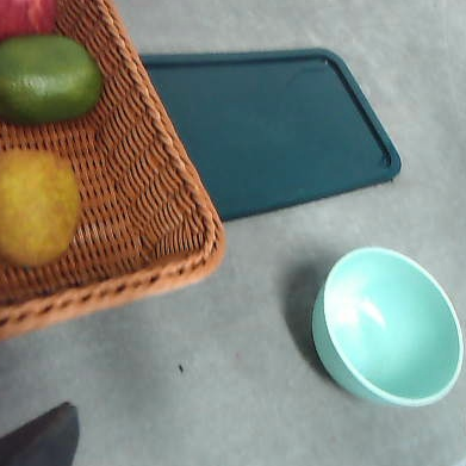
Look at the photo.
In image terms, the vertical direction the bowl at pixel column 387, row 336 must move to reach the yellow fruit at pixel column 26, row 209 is up.
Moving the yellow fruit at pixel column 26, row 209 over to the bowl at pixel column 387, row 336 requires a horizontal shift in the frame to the right.
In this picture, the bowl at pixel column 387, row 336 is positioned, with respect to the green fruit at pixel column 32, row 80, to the right.
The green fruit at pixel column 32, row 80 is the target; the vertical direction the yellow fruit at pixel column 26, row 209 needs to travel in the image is up.
